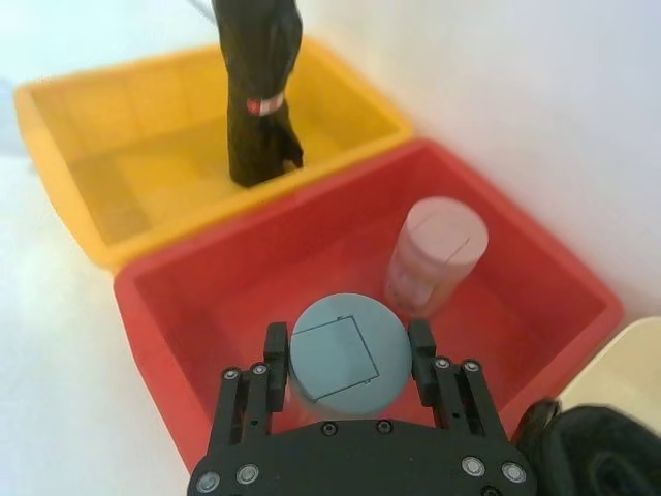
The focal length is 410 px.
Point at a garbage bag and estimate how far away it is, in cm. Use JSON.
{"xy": [257, 93], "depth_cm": 26.2}
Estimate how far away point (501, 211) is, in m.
0.274
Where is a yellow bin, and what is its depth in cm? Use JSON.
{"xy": [114, 176], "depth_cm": 33.4}
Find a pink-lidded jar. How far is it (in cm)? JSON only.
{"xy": [435, 253], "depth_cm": 22.7}
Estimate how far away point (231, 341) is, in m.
0.263
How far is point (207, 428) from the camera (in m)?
0.172
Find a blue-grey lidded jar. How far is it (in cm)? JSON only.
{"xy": [349, 355], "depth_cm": 16.2}
